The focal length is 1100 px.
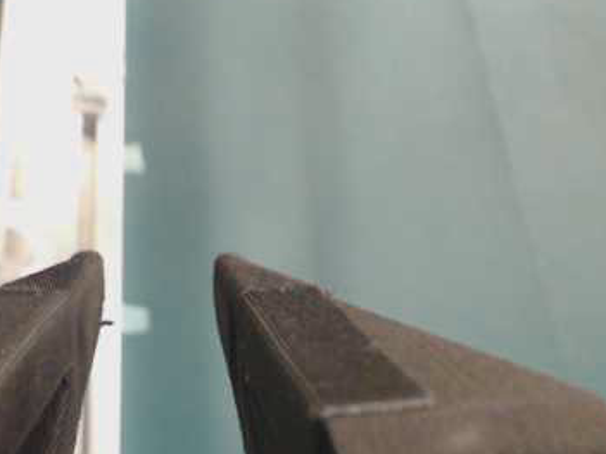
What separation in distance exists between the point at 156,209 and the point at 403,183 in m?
0.121

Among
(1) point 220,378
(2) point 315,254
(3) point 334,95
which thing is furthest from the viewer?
(3) point 334,95

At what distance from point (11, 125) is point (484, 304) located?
23.3cm

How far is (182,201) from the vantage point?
51.2 cm

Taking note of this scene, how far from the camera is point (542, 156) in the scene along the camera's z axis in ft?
1.853

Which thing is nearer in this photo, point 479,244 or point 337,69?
point 479,244

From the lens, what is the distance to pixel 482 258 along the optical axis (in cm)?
51.9

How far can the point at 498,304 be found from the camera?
50.3 centimetres

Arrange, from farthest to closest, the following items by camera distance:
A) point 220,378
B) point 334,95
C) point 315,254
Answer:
1. point 334,95
2. point 315,254
3. point 220,378

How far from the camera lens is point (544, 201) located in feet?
1.792

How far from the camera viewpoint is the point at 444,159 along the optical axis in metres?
0.554

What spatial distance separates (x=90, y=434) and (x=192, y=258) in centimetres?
10.9

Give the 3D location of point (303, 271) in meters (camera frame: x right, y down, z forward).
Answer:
(0.000, 0.020, 0.498)

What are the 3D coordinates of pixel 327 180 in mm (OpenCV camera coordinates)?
(12, -22, 534)

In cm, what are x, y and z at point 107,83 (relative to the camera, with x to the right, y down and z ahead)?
(-9.5, -7.0, 53.3)

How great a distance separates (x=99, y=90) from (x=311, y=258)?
13.3cm

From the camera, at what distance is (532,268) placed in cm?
52.0

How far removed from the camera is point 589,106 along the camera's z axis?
1.947 feet

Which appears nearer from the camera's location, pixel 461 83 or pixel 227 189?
pixel 227 189

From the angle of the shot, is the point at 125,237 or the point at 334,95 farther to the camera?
the point at 334,95

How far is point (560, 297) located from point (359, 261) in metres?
0.091

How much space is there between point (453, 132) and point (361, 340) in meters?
0.467

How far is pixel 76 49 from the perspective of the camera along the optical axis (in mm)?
547
